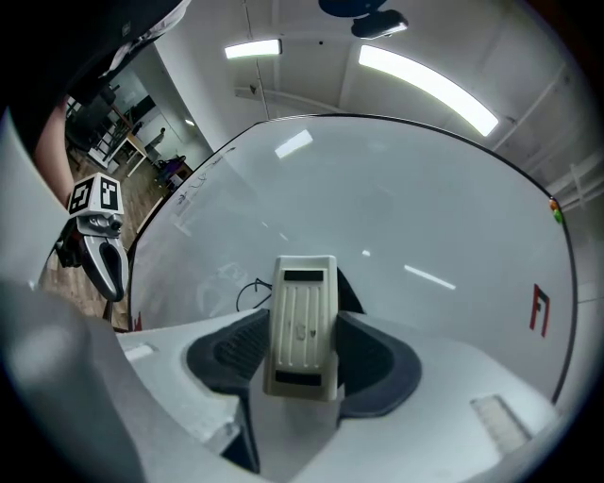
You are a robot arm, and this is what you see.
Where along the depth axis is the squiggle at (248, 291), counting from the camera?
roughly 0.17 metres
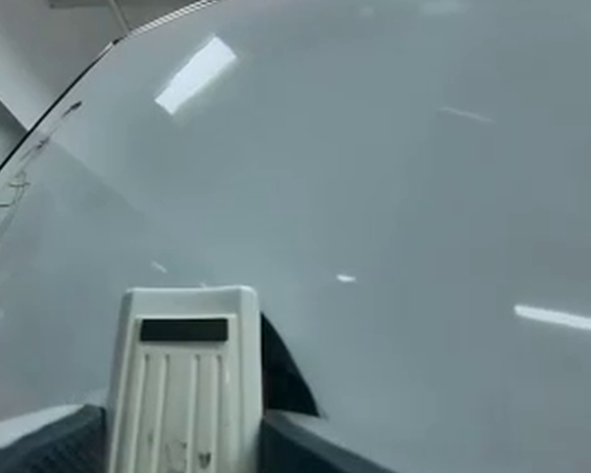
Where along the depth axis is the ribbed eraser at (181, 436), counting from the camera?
roughly 0.09 metres
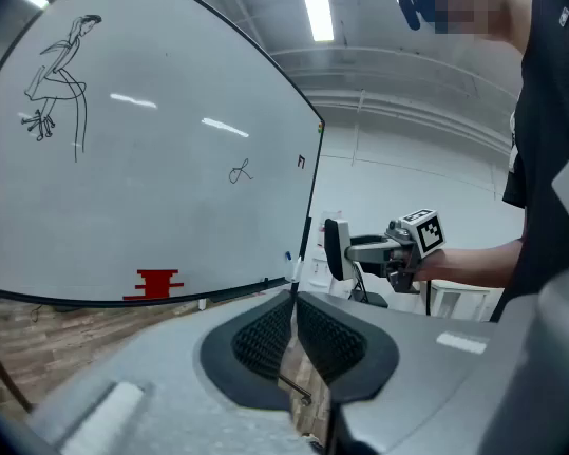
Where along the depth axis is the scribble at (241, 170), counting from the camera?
roughly 0.50 metres
